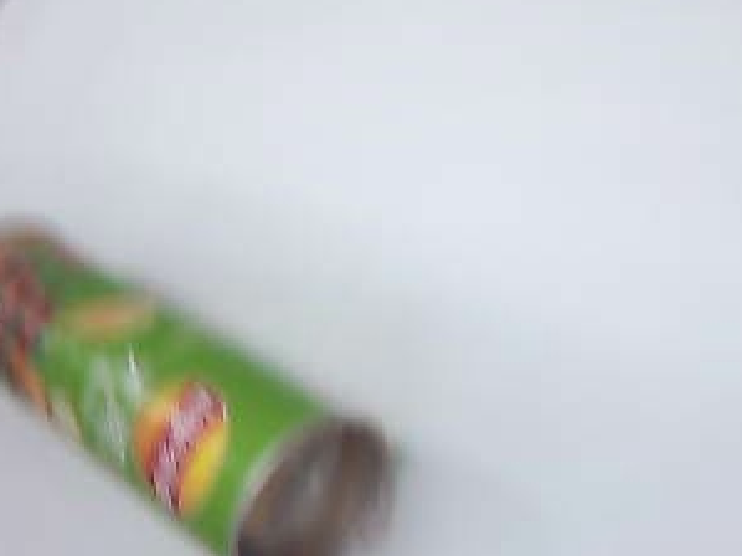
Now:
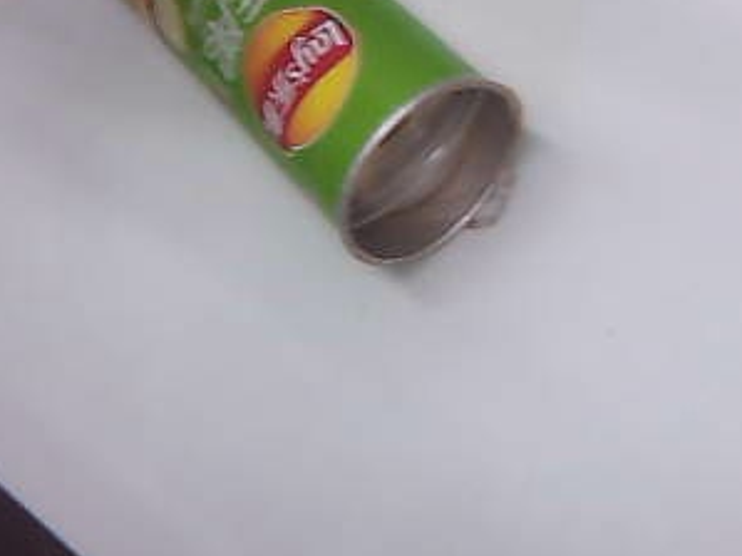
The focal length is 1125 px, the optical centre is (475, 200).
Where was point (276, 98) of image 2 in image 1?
[163, 467]
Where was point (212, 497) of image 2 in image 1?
out of view
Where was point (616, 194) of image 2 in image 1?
[483, 488]
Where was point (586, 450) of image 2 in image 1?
out of view
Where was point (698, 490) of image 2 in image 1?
out of view
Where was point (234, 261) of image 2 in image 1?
out of view
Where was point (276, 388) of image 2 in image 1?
out of view
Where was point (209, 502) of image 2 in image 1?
out of view
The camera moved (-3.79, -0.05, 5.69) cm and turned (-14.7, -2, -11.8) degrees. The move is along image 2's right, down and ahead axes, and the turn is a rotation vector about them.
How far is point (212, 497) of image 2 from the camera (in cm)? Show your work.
Same point in image 1: out of view, so can't triangulate
Depth ≈ 36.5 cm
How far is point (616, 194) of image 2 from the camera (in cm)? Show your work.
Same point in image 1: (483, 488)
Lens distortion: small
Corrected for the turn = (483, 488) rotated by (14.7, 2, 11.8) degrees = (493, 195)
Parallax in x = 493 - 616 = -123 px
Pixels from centre = 493 - 475 = 18 px
Depth = (focal length × move right - pixels from centre × move ahead) / parallax = (1125 × (-3.79) - 18 × 5.69) / (-123) = (-4263.75 - 102.42) / (-123) = -4366.17 / (-123) = 35.5 cm
